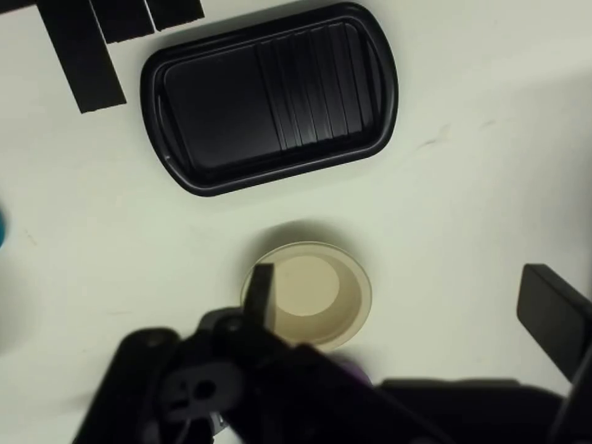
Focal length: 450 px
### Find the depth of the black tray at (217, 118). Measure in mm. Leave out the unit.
486

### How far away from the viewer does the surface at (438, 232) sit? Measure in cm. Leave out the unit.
55.6

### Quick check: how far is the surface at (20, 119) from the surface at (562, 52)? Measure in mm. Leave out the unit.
578

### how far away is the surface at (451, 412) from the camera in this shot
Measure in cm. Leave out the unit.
8.7

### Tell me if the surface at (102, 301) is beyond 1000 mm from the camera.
Nope.

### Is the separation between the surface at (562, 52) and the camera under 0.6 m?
Yep.

